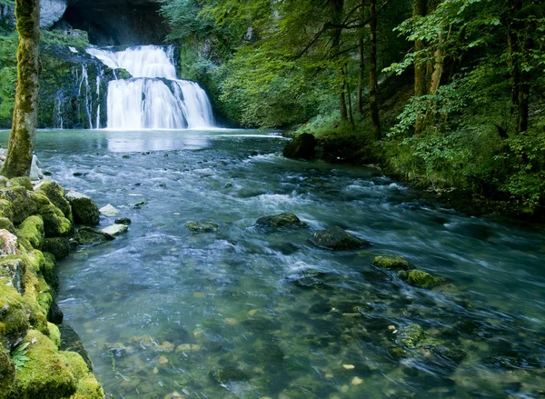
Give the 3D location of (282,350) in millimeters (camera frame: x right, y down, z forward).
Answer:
(87, 1370, 3303)

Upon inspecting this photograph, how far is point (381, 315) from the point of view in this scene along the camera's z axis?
3.89 metres

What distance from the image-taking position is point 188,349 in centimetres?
327

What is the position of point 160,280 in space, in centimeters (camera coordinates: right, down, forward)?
(-142, 103, 461)

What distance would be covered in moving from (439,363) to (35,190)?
5854mm

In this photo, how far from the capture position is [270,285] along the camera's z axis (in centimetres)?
461

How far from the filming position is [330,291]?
175 inches

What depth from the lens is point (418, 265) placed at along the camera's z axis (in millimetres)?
5398

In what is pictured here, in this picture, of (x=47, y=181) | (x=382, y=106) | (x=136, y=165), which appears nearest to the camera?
(x=47, y=181)

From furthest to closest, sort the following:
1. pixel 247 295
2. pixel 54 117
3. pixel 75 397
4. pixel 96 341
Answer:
pixel 54 117, pixel 247 295, pixel 96 341, pixel 75 397

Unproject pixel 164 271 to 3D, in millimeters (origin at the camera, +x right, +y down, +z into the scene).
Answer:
(-1448, 966, 4891)

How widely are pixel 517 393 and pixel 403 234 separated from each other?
4.20m

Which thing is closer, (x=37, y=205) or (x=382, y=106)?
(x=37, y=205)

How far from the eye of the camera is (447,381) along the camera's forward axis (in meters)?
2.95

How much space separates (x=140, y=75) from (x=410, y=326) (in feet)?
124

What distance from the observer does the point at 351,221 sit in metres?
7.67

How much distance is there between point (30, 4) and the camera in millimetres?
5453

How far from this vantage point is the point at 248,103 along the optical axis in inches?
725

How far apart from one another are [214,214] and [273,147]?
1195 centimetres

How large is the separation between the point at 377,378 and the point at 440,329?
3.66ft

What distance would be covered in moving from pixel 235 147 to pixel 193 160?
4680mm

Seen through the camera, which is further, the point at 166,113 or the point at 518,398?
the point at 166,113
